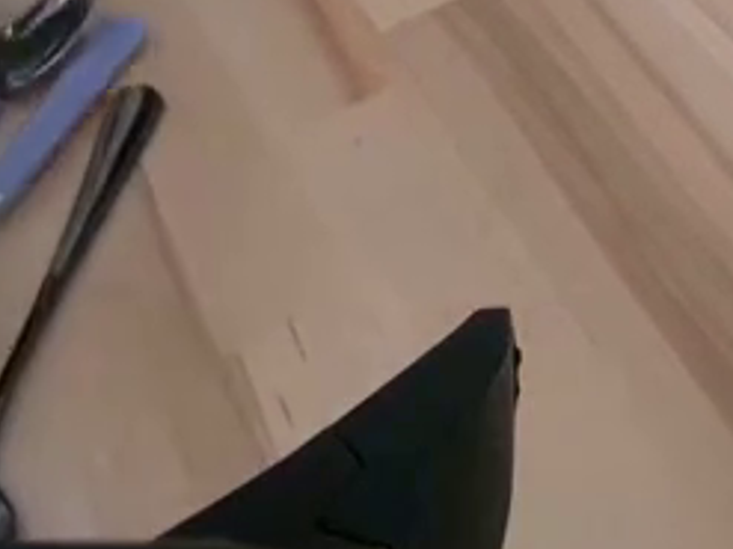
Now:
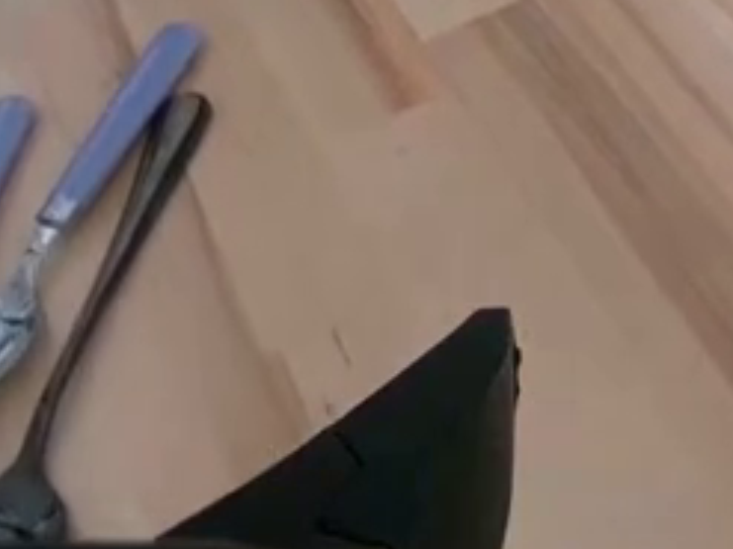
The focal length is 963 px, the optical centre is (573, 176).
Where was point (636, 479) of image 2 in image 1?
[597, 473]
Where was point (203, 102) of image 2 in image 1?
[151, 93]
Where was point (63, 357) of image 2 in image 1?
[11, 355]
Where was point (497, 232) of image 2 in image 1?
[455, 225]
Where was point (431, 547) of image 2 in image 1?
on the gripper
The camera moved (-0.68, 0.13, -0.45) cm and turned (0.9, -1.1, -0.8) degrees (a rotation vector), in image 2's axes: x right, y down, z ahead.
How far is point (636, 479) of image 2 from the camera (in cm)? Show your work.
In image 1: (597, 473)
Lens distortion: small
Corrected for the turn = (597, 473) rotated by (-0.9, 1.1, 0.8) degrees = (611, 490)
Shift in x = 611 − 636 = -25 px
Pixels from centre = 611 − 573 = 38 px
Depth = (focal length × move right − pixels from centre × move ahead) ÷ shift = (963 × (-0.68) − 38 × (-0.45)) ÷ (-25) = (-654.84 − (-17.1)) ÷ (-25) = -637.74 ÷ (-25) = 25.5 cm
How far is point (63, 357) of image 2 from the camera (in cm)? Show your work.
In image 1: (11, 355)
Lens distortion: small
Corrected for the turn = (11, 355) rotated by (-0.9, 1.1, 0.8) degrees = (31, 361)
Shift in x = 31 − 63 = -32 px
Pixels from centre = 31 − 573 = -542 px
Depth = (focal length × move right − pixels from centre × move ahead) ÷ shift = (963 × (-0.68) − (-542) × (-0.45)) ÷ (-32) = (-654.84 − 243.9) ÷ (-32) = -898.74 ÷ (-32) = 28.1 cm
